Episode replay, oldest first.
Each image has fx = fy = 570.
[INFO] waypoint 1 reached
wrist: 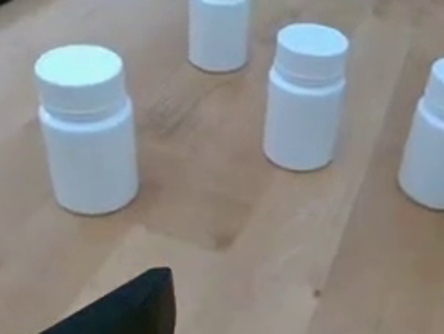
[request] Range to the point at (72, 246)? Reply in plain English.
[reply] The camera is 263 mm from the point at (72, 246).
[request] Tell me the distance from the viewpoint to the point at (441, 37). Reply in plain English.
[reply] It's roughly 453 mm from the lens.
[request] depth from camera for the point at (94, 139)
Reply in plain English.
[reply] About 253 mm.
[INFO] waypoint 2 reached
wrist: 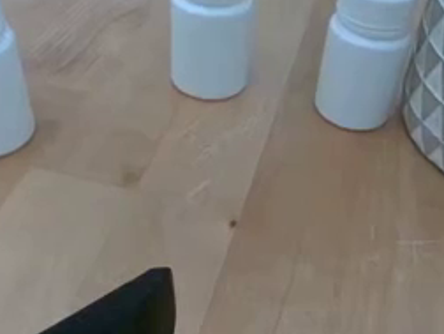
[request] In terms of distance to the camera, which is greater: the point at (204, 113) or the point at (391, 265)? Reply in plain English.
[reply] The point at (204, 113) is farther.
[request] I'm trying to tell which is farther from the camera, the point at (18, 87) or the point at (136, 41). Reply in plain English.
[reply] It would be the point at (136, 41).
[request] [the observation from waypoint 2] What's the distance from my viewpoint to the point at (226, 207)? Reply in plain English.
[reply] Maybe 246 mm.
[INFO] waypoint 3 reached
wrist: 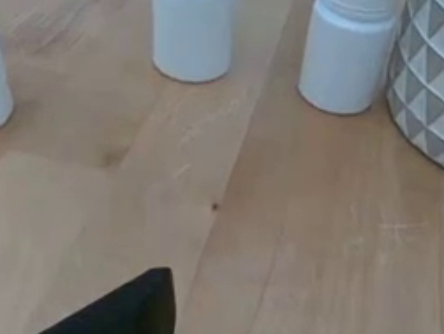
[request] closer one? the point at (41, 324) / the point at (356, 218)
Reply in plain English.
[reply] The point at (41, 324) is nearer the lens.
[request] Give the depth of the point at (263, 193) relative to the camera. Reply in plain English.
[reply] Its depth is about 245 mm.
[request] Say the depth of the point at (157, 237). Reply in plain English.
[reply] Roughly 225 mm from the viewpoint.
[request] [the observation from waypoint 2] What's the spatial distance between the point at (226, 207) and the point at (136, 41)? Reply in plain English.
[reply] Estimated: 136 mm.
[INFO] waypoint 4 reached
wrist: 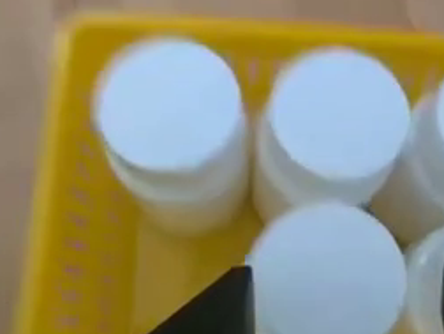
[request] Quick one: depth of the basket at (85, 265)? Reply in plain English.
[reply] Depth: 167 mm.
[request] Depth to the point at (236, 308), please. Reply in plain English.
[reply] The depth is 87 mm.
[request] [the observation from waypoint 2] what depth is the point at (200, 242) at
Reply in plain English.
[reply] The depth is 231 mm.
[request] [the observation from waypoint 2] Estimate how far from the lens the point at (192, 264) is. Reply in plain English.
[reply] It's about 224 mm away.
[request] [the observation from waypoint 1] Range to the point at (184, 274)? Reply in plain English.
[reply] 252 mm from the camera.
